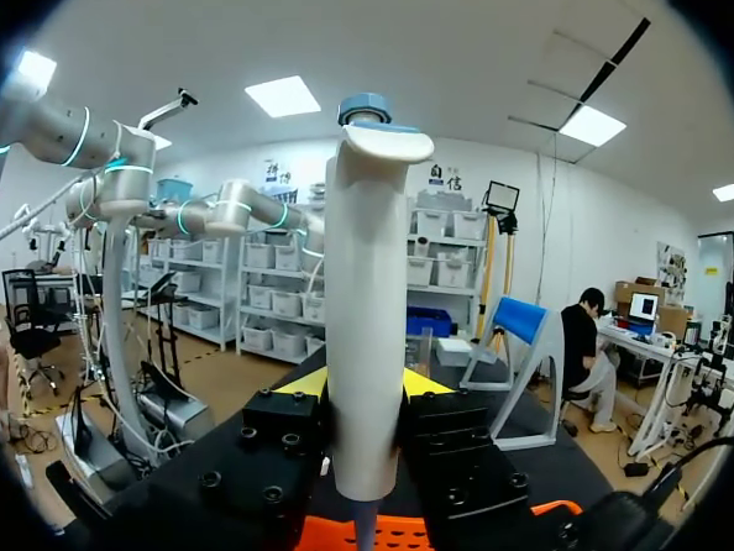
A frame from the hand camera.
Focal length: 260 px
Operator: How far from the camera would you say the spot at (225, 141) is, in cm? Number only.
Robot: 290.9
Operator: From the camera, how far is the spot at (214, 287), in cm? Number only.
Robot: 309.7
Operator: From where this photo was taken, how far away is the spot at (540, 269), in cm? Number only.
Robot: 242.2
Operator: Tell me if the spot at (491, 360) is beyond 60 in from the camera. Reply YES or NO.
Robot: NO
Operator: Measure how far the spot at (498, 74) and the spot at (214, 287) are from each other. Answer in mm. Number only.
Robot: 3918
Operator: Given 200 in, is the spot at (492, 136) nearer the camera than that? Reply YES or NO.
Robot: YES
